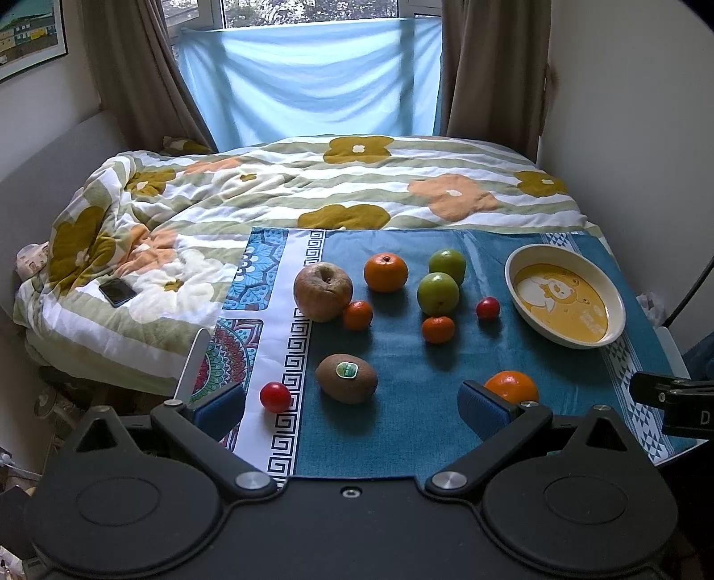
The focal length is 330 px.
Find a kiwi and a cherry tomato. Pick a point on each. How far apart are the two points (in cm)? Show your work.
Kiwi: at (333, 371), depth ≈ 32.4 cm
Cherry tomato: at (276, 399), depth ≈ 32.1 cm
Offset across the image ≈ 6.5 cm
Depth offset = 32.4 - 32.1 = 0.3 cm
Distance = √(offset across the image² + depth offset²) = √(6.5² + 0.3²) = 6.5 cm
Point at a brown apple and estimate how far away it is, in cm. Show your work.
Position in the image: (323, 287)
Edge pixels: (303, 314), (340, 267)
Size in the image = √((340 - 303)² + (314 - 267)²) = 60 px
Actual size ≈ 7.0 cm
Distance from the camera = focal length · actual size / size in the image = 330 · 7.0 / 60 = 38.5 cm
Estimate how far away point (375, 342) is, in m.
0.39
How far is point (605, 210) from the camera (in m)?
0.94
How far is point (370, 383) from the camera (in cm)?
32.2
